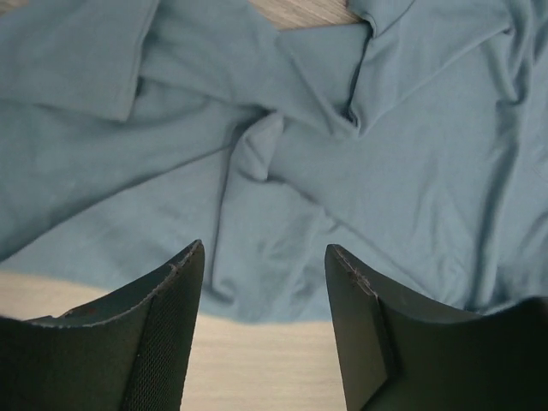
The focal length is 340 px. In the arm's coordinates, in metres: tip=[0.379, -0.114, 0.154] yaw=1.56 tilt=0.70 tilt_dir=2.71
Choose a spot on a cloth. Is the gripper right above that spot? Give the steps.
Cloth: at (166, 123)
Going straight down, the gripper lands at: (214, 191)
Error right in the image ≈ -0.035 m
Error up in the image ≈ 0.054 m
Image right, in the arm's axes = (cos(yaw), sin(yaw)) = (cos(1.56), sin(1.56)) = (0.011, 1.000)
Image up, in the arm's axes = (-sin(yaw), cos(yaw)) = (-1.000, 0.011)
Move = error right · image right + error up · image up = -0.035 · (0.011, 1.000) + 0.054 · (-1.000, 0.011) = (-0.054, -0.034) m
Goal = tip + move = (0.379, -0.114) + (-0.054, -0.034) = (0.325, -0.148) m
Length of the move = √((-0.054)² + (-0.034)²) = 0.064 m
Lined up (within 0.02 m)? 0.064 ≥ 0.02, so no
